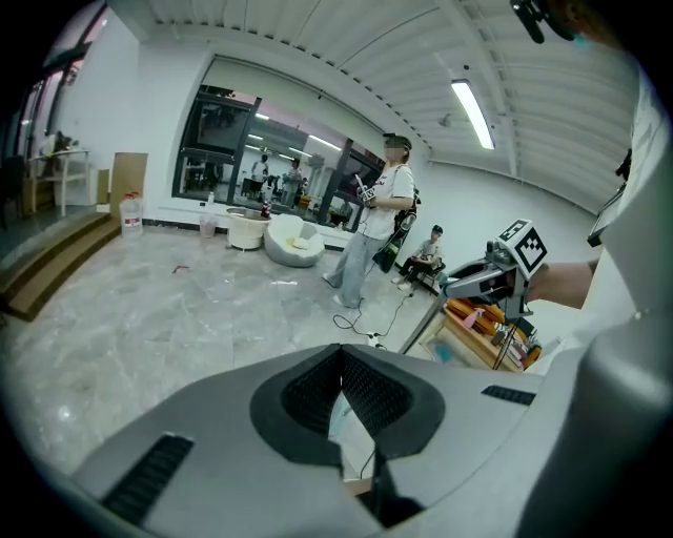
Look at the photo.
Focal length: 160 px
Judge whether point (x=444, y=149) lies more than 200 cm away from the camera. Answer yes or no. yes
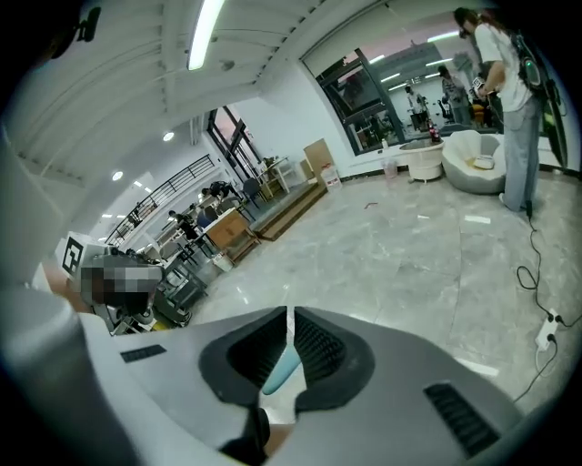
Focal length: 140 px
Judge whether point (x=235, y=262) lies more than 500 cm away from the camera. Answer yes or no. no
